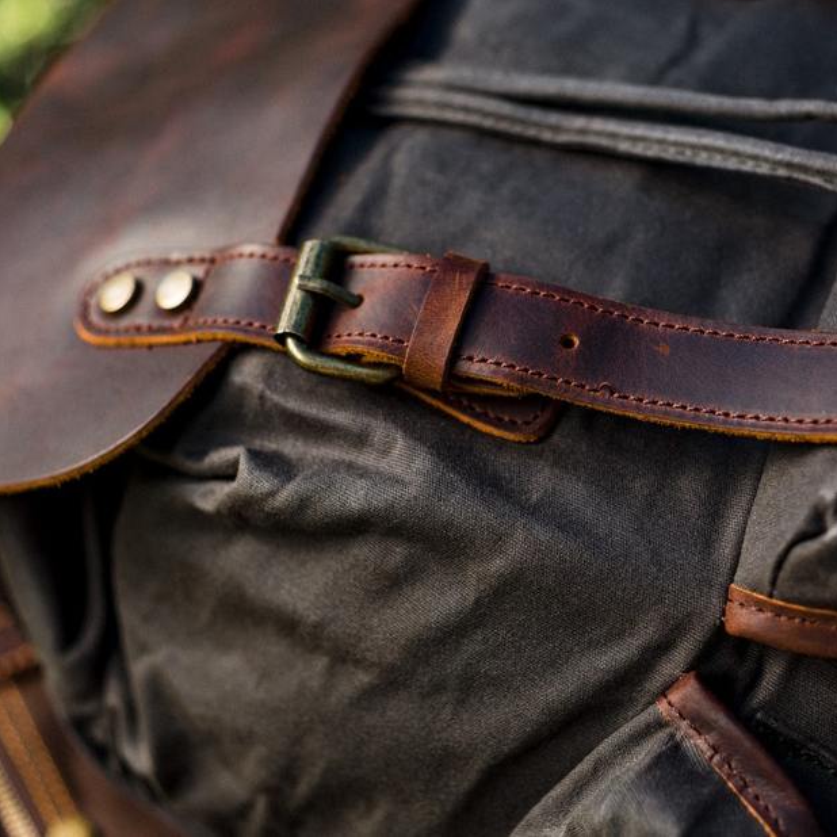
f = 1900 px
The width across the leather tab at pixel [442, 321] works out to 1.1cm.
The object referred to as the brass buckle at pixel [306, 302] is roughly 3.4cm long.
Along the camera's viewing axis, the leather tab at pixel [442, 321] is 45.5cm out.
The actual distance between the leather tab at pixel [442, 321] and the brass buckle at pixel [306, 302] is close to 3.7cm.
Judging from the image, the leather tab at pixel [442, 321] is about 3.3cm long.
